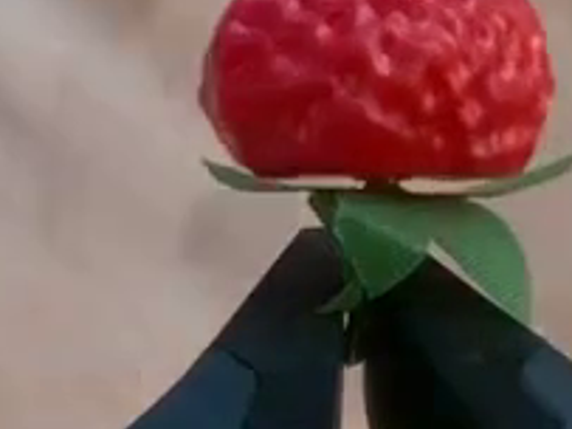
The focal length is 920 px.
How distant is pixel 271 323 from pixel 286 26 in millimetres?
35

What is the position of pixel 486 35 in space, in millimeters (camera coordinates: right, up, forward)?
(22, 20, 99)

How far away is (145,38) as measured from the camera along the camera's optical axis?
0.286m

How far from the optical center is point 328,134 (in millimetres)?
97

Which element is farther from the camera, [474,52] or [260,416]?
[474,52]

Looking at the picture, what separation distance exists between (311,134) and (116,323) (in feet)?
0.666

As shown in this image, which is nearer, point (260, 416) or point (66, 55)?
point (260, 416)

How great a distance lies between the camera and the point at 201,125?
0.923 feet

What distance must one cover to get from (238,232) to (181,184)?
23 millimetres

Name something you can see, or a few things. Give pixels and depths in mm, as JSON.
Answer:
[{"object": "strawberry", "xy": [381, 26], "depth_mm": 96}]

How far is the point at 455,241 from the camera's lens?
0.103 m

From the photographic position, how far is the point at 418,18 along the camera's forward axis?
0.098 metres

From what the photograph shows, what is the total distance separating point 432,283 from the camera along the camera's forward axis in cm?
9.1

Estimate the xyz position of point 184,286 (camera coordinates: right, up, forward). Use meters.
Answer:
(-0.031, -0.021, 0.283)

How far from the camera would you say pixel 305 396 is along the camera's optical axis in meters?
0.068

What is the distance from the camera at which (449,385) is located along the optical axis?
0.071m

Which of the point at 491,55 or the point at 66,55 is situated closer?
the point at 491,55

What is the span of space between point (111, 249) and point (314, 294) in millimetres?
210
